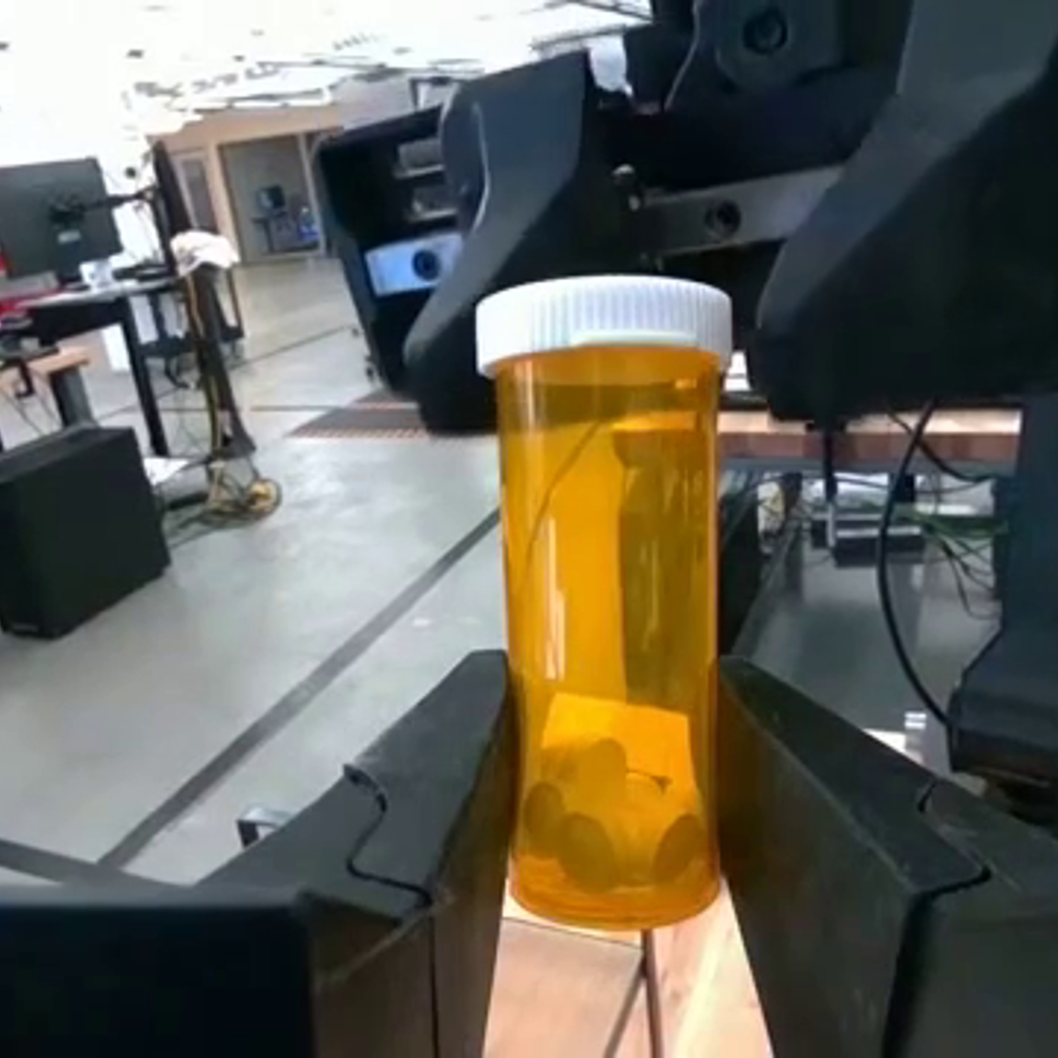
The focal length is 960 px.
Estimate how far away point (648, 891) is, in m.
0.093
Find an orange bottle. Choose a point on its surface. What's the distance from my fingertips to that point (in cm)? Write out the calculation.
Where the fingertips would meet: at (625, 703), depth: about 11.0 cm
Orange bottle: at (612, 589), depth: about 9.3 cm
Ahead = object depth - fingertip depth = 9.3 - 11.0 = -1.7 cm
Right of the fingertips: about -0.3 cm
Down from the fingertips: about -1.4 cm
Total distance = sqrt(ahead^2 + right^2 + down^2) = sqrt((-1.7)^2 + (-0.3)^2 + (-1.4)^2) = 2.2 cm
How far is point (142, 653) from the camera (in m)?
2.929
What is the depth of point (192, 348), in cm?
430.9
